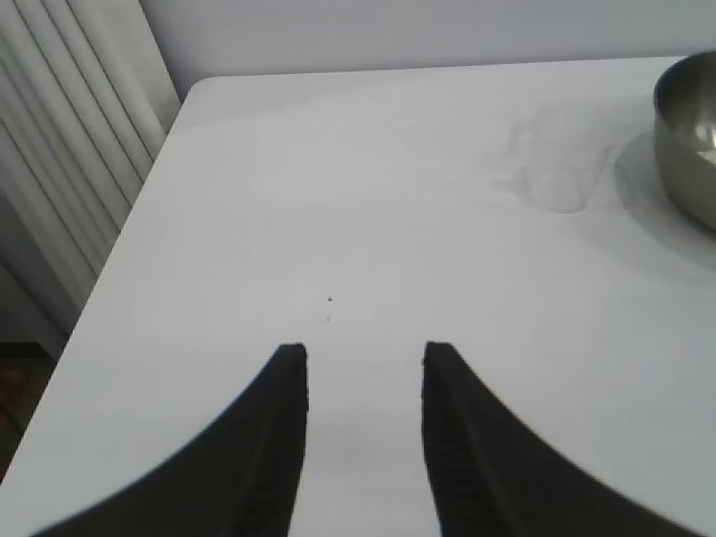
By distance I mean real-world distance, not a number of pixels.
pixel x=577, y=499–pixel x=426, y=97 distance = 24.2 inches
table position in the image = x=335, y=201
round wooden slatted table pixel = can't see any round wooden slatted table
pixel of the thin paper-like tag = can't see any thin paper-like tag
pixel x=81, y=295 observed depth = 31.3 inches
